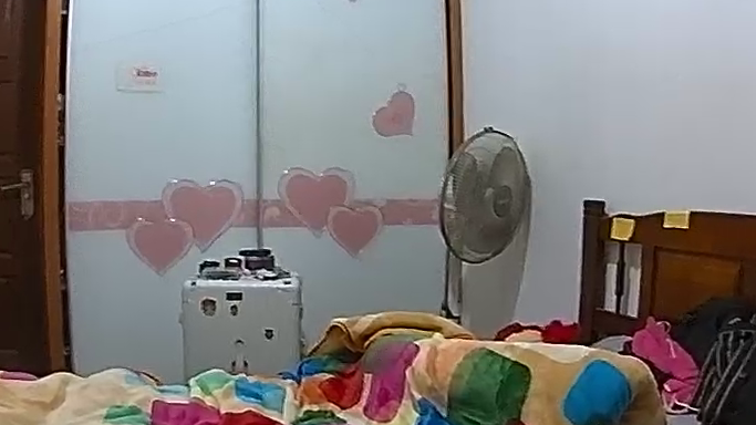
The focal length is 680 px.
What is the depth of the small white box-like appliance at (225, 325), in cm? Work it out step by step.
Physical span ≈ 35.9 cm
Edge pixels: (182, 326), (301, 324)
Span in the image = √((301 − 182)² + (326 − 324)²) = 119 px
Depth = focal length × physical span / span in the image = 680 × 35.9 / 119 = 205.1 cm
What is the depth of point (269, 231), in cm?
241.7
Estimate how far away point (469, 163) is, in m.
2.041
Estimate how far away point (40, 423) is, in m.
1.036
